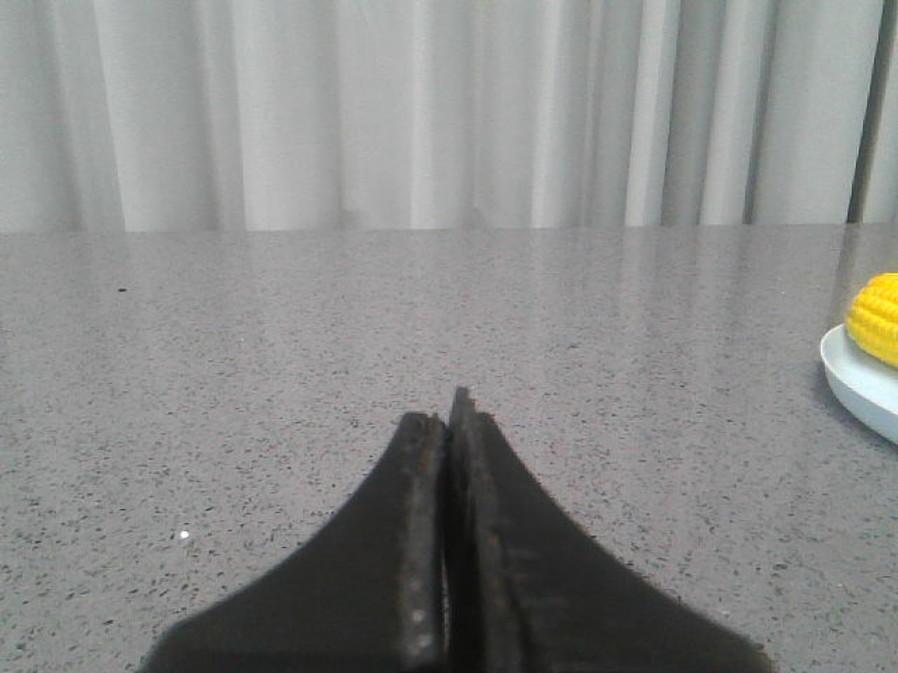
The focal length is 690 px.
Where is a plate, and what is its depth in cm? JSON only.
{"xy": [872, 377], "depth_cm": 37.4}
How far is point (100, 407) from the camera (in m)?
0.36
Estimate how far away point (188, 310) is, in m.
0.50
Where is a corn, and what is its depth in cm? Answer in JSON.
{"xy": [872, 321], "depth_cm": 37.7}
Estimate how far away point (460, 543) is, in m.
0.10
